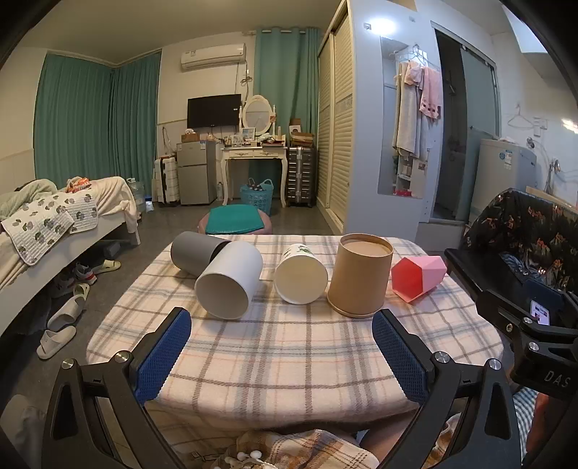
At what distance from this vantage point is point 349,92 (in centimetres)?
129.1

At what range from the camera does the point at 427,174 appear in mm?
1310

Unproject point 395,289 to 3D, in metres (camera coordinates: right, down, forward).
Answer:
(0.182, 0.068, 0.317)

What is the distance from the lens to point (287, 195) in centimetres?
255.7

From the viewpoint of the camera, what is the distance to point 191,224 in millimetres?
2028

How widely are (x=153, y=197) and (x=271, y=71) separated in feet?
7.832

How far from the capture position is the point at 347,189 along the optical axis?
1489 mm

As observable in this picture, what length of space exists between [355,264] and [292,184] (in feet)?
7.688

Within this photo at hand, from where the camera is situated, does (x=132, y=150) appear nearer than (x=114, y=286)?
No

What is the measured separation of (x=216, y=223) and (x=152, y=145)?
2.939m

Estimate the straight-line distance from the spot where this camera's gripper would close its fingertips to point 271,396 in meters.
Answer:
0.112

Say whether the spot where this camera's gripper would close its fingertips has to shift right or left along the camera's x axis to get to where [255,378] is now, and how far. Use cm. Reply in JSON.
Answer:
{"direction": "left", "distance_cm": 2.5}

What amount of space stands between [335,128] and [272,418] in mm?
2101

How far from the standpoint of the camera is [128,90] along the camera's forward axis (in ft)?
7.143

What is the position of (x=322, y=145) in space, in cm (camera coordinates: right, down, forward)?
(46.6, -113.1, 227.4)

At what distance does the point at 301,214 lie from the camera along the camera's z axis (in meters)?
2.382

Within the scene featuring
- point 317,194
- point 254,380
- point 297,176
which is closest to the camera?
point 254,380

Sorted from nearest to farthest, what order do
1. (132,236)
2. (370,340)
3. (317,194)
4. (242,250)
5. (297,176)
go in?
(370,340), (242,250), (132,236), (297,176), (317,194)

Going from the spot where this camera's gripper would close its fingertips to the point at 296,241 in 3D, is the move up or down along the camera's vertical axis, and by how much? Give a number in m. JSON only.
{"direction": "up", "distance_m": 0.047}

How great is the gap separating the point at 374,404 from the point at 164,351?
0.627ft

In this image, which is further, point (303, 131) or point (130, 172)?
point (130, 172)

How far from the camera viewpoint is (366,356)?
212 millimetres

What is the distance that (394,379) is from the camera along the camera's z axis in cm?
17.8

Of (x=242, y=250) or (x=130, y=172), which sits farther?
(x=130, y=172)

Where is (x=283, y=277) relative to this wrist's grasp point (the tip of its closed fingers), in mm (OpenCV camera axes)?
(3, 4, 157)

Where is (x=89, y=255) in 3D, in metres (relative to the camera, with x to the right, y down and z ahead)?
(-1.510, 0.064, 1.272)

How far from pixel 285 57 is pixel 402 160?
217.6cm
